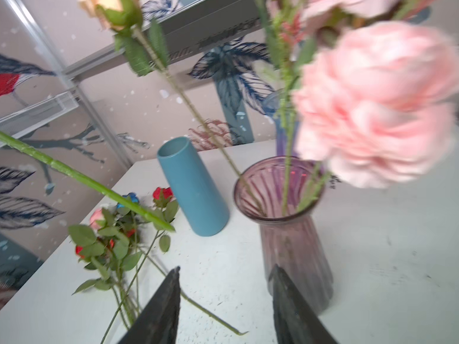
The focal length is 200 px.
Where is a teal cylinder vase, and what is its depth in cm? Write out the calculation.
Position in the image: (195, 190)
Edge pixels: (168, 141), (217, 232)
Size in pixels = √((217 − 168)² + (232 − 141)²) = 103 px
Actual size ≈ 22.1 cm
Distance = focal length × actual size / size in pixels = 200 × 22.1 / 103 = 42.9 cm
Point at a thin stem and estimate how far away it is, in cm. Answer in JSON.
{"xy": [193, 302], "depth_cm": 36.6}
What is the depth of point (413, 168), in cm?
8.5
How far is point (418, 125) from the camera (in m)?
0.080
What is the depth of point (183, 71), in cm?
67.7
